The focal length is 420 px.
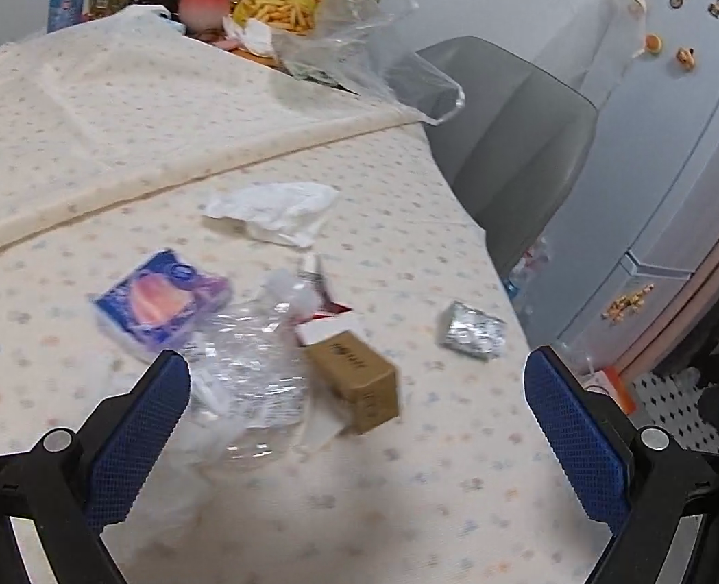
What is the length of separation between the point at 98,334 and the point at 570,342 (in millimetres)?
1243

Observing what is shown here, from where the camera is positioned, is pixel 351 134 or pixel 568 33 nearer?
pixel 351 134

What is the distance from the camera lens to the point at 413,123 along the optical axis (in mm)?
619

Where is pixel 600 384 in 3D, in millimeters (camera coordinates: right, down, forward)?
(846, 352, 1296)

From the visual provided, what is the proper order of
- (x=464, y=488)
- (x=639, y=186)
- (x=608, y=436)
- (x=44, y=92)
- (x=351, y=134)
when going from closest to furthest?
(x=608, y=436)
(x=464, y=488)
(x=44, y=92)
(x=351, y=134)
(x=639, y=186)

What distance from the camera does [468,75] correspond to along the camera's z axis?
2.599ft

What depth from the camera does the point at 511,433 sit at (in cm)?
26.0

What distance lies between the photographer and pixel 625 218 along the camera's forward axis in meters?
0.983

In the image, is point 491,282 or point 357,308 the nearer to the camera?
point 357,308

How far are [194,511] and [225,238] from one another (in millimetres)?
195

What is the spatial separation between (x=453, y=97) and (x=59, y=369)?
543 mm

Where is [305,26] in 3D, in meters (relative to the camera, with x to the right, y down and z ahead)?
(-0.108, -0.518, 0.706)

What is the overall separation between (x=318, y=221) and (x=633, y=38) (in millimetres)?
1171

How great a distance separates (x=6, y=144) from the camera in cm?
26.9

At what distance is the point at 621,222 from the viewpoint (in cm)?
99.4

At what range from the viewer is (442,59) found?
0.802m

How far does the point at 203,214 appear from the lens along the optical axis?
1.007ft

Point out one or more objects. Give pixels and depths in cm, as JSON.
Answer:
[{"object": "desk", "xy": [13, 153], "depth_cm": 26.6}]
